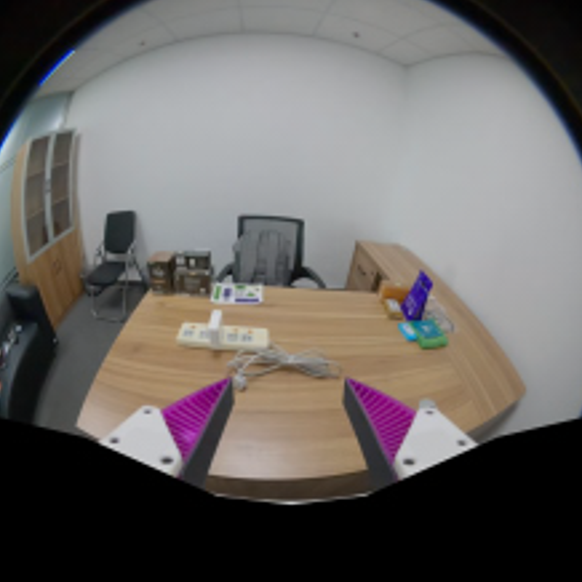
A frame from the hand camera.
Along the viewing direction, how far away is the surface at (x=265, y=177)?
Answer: 167.9 centimetres
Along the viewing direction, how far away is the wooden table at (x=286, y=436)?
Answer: 43.5 centimetres
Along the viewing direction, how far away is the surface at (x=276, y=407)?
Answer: 50.0 centimetres
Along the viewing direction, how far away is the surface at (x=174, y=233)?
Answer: 180.3 centimetres
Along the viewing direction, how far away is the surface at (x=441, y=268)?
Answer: 132.7 centimetres
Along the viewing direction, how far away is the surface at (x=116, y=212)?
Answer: 155.4 centimetres
